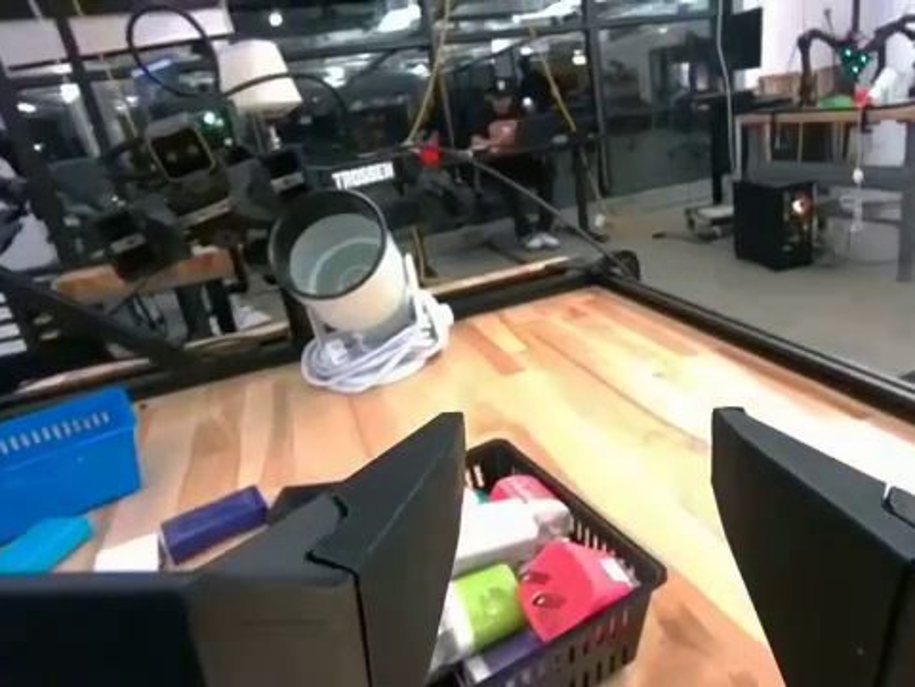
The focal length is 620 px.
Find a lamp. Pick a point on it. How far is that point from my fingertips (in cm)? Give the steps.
Where the fingertips would meet: at (603, 449), depth: about 10.9 cm
Lamp: at (382, 323), depth: about 61.8 cm
Forward = object depth - fingertip depth = 61.8 - 10.9 = 50.9 cm
Right of the fingertips: about -17.1 cm
Down from the fingertips: about -3.9 cm
Distance = sqrt(forward^2 + right^2 + down^2) = sqrt(50.9^2 + (-17.1)^2 + (-3.9)^2) = 53.8 cm
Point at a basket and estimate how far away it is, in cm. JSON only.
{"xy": [42, 466], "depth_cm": 43.5}
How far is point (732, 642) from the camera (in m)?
0.285
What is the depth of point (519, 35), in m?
3.924
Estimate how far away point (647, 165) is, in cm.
434.0
